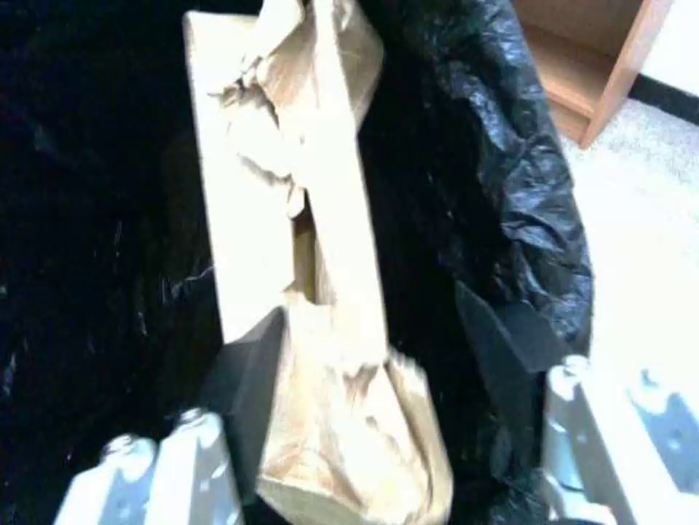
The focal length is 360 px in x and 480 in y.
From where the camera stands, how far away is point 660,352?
0.544 metres

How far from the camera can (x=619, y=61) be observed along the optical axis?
0.755 meters

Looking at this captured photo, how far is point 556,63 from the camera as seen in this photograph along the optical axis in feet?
3.024

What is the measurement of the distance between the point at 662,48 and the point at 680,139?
0.605ft

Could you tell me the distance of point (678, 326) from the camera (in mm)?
574

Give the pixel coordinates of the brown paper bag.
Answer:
(320, 240)

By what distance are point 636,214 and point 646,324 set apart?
24.5 centimetres

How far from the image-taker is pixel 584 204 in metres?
0.738

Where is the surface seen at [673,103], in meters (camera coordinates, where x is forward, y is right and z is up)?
(0.939, 0.858, 0.309)

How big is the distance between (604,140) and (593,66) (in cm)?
14.6

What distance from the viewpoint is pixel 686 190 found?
30.86 inches

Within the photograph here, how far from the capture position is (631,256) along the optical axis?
66.1cm

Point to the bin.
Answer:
[88,219]

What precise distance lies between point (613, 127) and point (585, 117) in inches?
7.00

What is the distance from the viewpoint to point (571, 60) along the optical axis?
36.51 inches

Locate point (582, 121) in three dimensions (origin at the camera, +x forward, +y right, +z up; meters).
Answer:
(0.831, 0.545, 0.242)
